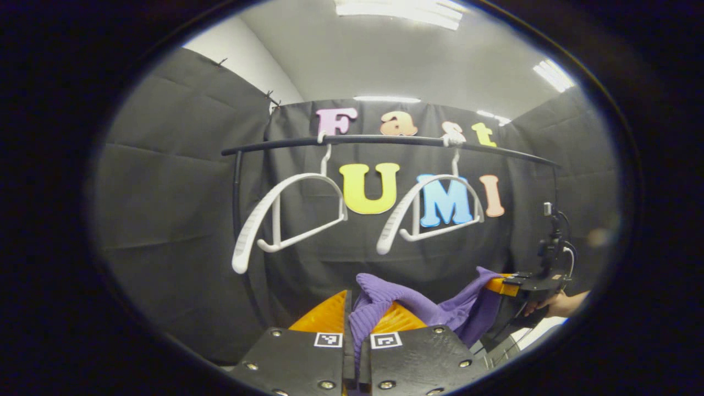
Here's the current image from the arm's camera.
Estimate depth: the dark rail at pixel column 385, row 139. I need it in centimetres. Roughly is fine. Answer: The dark rail at pixel column 385, row 139 sits about 30 cm away.
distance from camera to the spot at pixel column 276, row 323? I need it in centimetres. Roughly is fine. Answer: It's roughly 86 cm from the lens.
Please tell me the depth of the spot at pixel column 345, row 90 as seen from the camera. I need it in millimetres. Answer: Looks like 2428 mm.
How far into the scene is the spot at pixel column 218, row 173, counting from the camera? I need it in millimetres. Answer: The depth is 737 mm.
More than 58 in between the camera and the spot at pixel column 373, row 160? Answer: no
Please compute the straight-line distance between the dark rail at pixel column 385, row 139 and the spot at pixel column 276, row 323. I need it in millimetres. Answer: I'd say 1367 mm.
